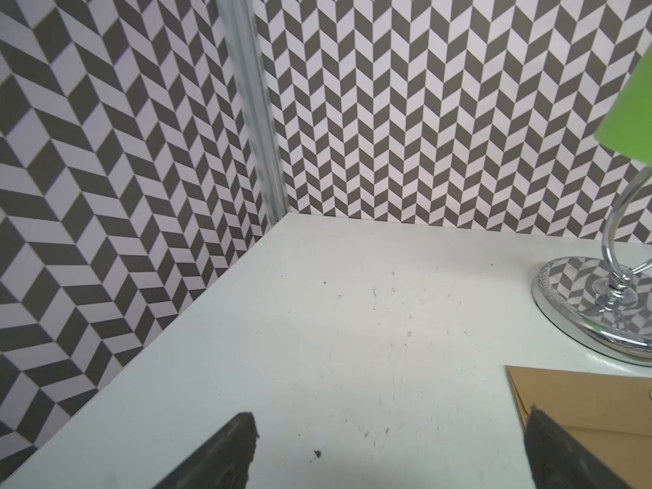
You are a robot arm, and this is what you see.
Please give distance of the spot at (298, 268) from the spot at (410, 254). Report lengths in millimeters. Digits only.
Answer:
162
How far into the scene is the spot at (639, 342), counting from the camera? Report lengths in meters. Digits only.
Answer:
0.201
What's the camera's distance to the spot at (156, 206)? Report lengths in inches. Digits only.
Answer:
14.1
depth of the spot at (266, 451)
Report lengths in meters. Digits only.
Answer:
0.200
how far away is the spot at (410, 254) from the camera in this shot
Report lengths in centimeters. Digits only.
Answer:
39.2
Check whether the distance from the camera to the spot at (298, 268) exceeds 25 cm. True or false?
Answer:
True
